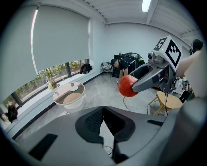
Give me the range from the camera to the apple at (127, 86). (in m) -> about 0.135 metres
Pick the nearer of point (94, 43) and the small white plate at (74, 88). -> the small white plate at (74, 88)
I want to know how far the small white plate at (74, 88) is from the apple at (127, 86). (in m) -> about 0.992 metres
How far apart, point to point, are point (67, 48) and point (85, 51), in m? -> about 0.770 metres
Checking: how far is point (132, 73) from my camera right now, in m? -> about 0.190 metres
